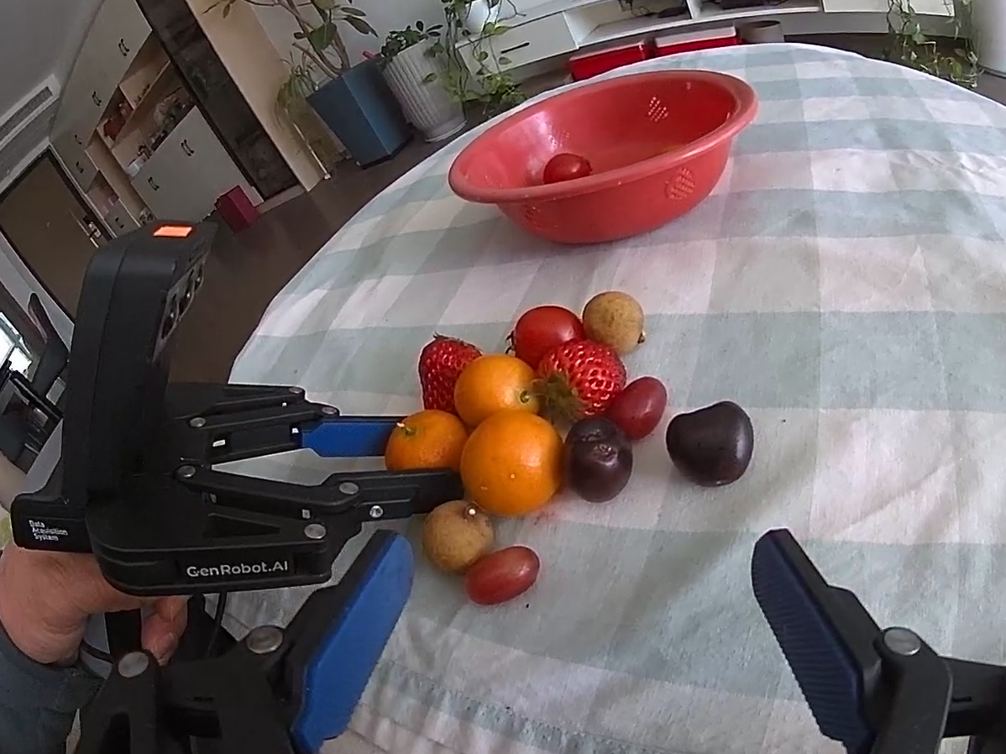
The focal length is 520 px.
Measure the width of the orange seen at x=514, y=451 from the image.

3.7 cm.

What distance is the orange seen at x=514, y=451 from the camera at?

17.7 cm.

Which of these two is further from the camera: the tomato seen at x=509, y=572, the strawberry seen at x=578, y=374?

The strawberry.

